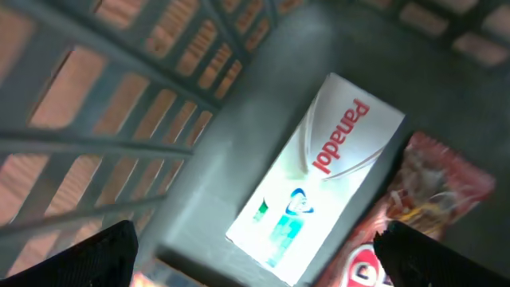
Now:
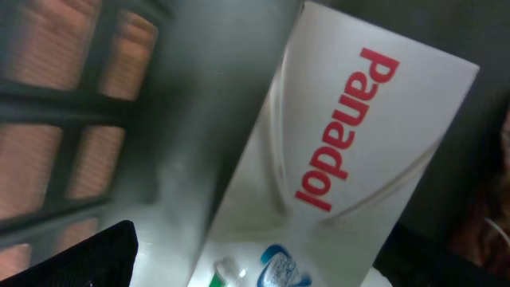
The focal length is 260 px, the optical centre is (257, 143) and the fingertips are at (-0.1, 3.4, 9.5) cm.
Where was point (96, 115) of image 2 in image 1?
[197, 96]
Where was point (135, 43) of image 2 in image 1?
[228, 78]
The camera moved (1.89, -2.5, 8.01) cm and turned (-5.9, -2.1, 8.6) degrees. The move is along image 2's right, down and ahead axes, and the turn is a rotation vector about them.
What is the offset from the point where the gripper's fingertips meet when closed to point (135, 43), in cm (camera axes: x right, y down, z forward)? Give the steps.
In image 1: (228, 78)
Lens distortion: small
Corrected for the turn = (228, 78) rotated by (5.9, 2.1, -8.6) degrees = (225, 54)
Parallax in x = 225 - 135 = 90 px
Pixels from centre = 225 - 257 = -32 px
Depth = (focal length * move right - pixels from centre * move ahead) / parallax = (260 * 1.89 - (-32) * 8.01) / 90 = (491.4 - (-256.32)) / 90 = 747.72 / 90 = 8.3 cm
Right of the camera = (x - centre x) * depth / focal length = (135 - 257) * 8.3 / 260 = -3.9 cm
Down from the camera = (y - centre y) * depth / focal length = (43 - 143) * 8.3 / 260 = -3.2 cm
From the fingertips = (right, down, depth) - fingertips = (-3.9, -3.2, 8.3) - (-0.1, 3.4, 9.5) = (-3.8, -6.6, -1.2) cm
Between the fingers? no
